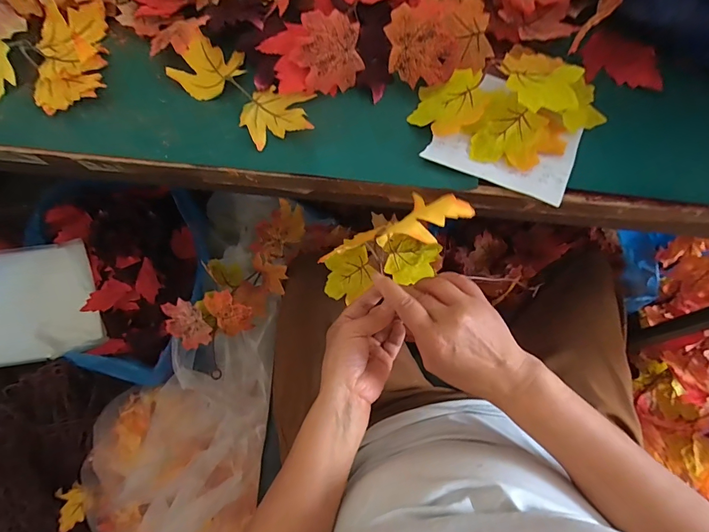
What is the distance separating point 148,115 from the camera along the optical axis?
17.50 inches

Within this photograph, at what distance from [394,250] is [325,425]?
8.95 inches

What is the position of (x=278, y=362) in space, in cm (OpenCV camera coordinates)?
(-11.6, 14.6, 58.1)

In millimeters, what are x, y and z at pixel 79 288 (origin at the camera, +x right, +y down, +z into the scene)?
(-603, 50, 840)

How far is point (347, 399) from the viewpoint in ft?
1.16

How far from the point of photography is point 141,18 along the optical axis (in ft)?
1.61

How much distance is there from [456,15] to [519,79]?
122mm

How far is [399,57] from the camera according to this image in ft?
1.39

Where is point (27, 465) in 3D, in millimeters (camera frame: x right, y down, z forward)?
(-650, 396, 761)

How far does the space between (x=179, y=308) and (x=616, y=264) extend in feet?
3.10

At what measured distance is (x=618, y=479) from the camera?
0.30m

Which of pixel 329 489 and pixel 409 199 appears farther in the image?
pixel 409 199

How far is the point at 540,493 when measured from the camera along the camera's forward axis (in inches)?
11.86

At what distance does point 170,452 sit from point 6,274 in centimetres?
51.4

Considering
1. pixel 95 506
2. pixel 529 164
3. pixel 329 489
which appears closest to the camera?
pixel 329 489

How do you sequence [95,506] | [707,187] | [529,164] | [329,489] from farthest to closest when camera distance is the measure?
[95,506]
[707,187]
[529,164]
[329,489]

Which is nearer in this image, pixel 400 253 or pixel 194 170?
pixel 194 170

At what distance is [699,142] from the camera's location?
434mm

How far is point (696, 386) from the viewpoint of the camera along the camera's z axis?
71.6cm

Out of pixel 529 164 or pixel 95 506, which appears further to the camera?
pixel 95 506

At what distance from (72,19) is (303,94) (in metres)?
0.33

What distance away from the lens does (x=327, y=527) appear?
1.087 ft

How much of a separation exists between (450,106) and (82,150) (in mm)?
410
